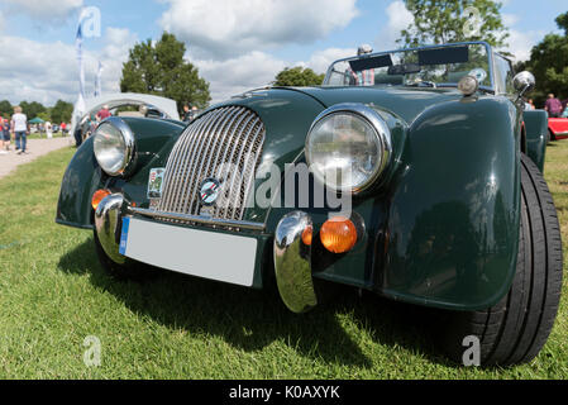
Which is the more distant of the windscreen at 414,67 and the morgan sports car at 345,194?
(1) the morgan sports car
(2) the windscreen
2
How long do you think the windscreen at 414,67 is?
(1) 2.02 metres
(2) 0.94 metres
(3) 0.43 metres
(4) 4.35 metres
2
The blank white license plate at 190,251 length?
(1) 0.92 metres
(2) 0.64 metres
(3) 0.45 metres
3
